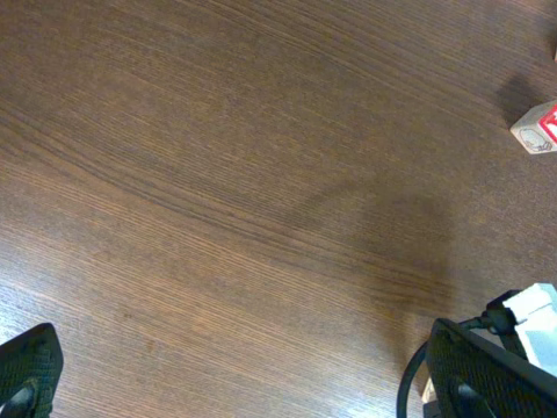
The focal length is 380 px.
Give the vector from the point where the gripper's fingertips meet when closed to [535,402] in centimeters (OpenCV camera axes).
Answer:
(5.2, -0.2, -2.9)

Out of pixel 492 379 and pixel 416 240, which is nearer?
pixel 492 379

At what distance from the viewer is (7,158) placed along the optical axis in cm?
29.2

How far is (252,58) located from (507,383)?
11.64 inches

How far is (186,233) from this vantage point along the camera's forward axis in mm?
310

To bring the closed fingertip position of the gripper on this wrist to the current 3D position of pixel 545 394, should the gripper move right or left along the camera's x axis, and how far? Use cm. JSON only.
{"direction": "right", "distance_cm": 5.4}

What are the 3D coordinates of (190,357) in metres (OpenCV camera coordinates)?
(-0.074, 0.125, 0.313)

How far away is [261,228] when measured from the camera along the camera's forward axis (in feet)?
1.040

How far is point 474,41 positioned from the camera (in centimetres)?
33.5

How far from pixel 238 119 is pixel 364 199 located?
0.126 metres

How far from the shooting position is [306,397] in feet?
1.066

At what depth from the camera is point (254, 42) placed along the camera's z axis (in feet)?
1.029

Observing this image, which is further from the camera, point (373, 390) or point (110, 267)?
point (373, 390)

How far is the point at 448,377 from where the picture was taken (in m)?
0.089

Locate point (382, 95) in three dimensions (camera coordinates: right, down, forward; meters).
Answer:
(0.087, -0.096, 0.327)

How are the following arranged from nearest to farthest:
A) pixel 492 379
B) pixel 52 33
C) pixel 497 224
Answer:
pixel 492 379 → pixel 52 33 → pixel 497 224

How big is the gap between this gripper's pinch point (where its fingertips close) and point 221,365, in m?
0.245

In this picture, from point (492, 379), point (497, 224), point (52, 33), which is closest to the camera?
point (492, 379)

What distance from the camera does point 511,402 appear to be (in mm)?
70

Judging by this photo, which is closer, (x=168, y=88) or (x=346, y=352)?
(x=168, y=88)

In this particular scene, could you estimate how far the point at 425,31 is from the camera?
0.330m

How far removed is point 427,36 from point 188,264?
0.280 meters

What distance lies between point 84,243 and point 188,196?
0.313 feet

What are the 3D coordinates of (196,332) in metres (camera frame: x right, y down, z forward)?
(-0.069, 0.104, 0.313)

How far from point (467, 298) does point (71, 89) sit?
1.246ft

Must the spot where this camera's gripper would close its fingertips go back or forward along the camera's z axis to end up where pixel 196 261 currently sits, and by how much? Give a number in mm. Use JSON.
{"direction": "forward", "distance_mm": 217}

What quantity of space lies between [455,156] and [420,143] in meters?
0.032
